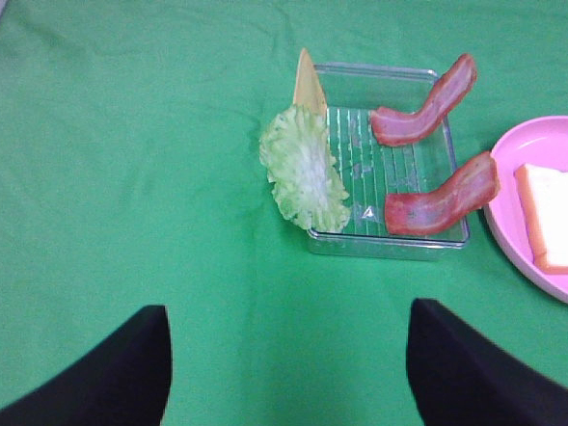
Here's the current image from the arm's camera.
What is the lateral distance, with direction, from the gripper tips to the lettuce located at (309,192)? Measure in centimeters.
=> right: 2.2
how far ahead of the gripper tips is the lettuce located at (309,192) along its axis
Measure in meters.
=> 0.265
